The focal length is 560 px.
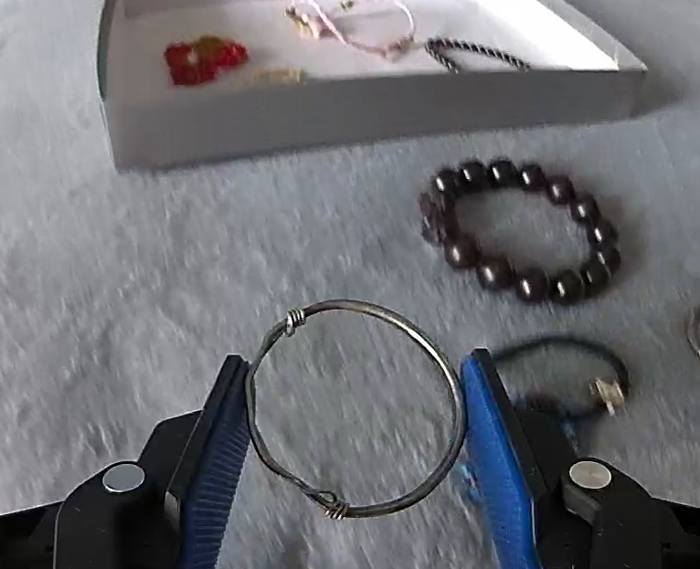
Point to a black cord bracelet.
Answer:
[562, 374]

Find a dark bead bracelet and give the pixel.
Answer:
[521, 232]

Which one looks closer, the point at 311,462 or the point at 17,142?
the point at 311,462

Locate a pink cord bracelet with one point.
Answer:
[361,26]

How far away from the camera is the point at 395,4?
1.221 feet

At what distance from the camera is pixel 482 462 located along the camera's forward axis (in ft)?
0.329

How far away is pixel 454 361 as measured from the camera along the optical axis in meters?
0.188

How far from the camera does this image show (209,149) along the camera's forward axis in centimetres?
23.2

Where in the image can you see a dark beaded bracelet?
[475,54]

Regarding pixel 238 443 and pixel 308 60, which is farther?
pixel 308 60

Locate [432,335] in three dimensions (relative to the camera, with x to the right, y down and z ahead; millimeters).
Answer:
(29, 18, 194)

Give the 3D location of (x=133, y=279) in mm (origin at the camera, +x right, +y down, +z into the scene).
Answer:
(-79, -1, 197)

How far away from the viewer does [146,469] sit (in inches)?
3.32

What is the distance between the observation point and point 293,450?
6.44 inches

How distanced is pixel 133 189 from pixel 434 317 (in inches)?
5.32

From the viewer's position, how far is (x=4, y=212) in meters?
0.209

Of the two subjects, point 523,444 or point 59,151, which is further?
point 59,151

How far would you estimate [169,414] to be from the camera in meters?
0.166

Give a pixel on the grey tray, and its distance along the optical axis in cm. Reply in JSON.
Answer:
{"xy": [361, 118], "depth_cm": 24.4}

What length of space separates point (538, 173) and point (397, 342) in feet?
0.368

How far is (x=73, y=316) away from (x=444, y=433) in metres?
0.132

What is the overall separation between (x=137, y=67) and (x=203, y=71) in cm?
4.3

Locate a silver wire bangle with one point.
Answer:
[434,351]
